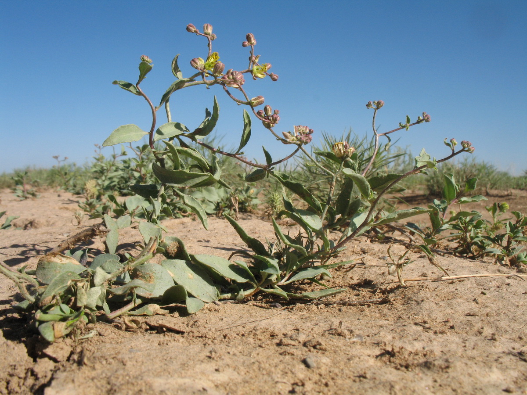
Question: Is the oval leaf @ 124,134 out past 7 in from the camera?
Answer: Yes.

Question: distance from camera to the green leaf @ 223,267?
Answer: About 15.0 in.

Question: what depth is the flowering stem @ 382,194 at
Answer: About 14.7 in.

